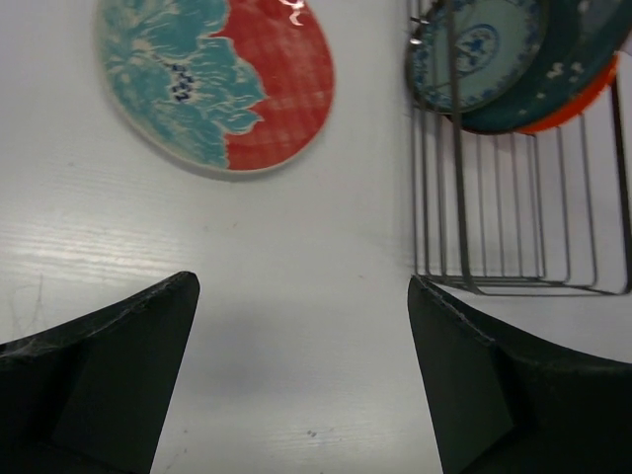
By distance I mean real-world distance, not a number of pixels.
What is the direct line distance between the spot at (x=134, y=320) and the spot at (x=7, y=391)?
around 4.1 cm

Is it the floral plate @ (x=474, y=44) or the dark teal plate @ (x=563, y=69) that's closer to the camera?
the dark teal plate

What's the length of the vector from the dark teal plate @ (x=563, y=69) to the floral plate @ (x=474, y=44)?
around 9.5 cm

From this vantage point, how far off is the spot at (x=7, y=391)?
around 6.0 cm

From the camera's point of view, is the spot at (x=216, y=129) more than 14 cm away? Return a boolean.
true

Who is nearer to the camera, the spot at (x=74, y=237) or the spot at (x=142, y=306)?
the spot at (x=142, y=306)

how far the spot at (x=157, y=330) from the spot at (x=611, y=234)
around 70.7 cm

